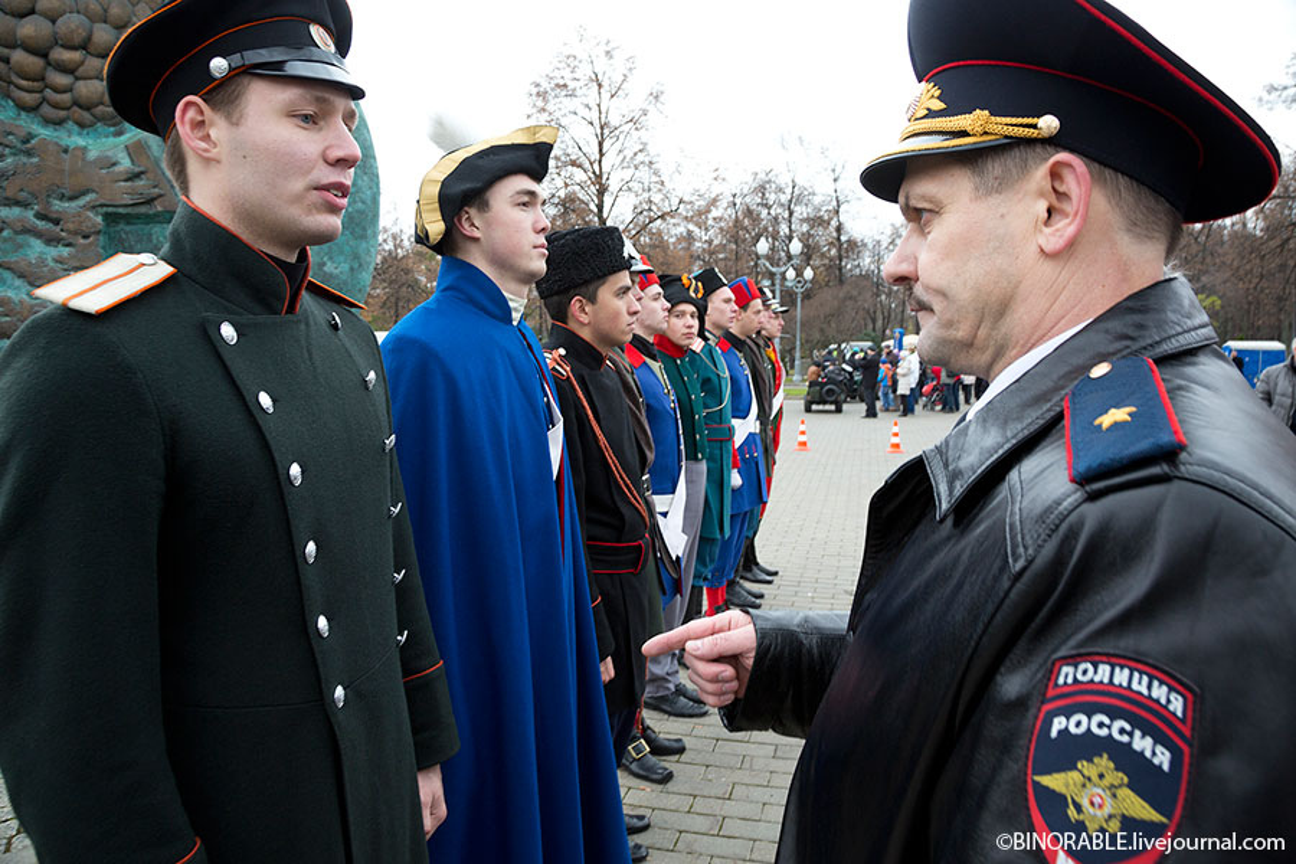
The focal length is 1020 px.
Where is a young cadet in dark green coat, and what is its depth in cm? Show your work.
Pixel: (716, 439)
Edges: (713, 267), (713, 612)
Size in pixels = 612 - 267 = 345 px
Physical size ≈ 160.4 cm
Distance from the camera = focal length · physical size / size in pixels = 1020 · 160.4 / 345 = 474.2 cm
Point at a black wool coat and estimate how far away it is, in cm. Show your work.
Pixel: (608, 511)
Edges: (579, 336), (637, 704)
Size in pixels = √((637 - 579)² + (704 - 336)²) = 373 px
Physical size ≈ 110.1 cm
Distance from the camera = focal length · physical size / size in pixels = 1020 · 110.1 / 373 = 301.1 cm
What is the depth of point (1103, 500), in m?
1.128
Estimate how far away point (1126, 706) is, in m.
1.045
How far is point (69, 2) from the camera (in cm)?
306.8
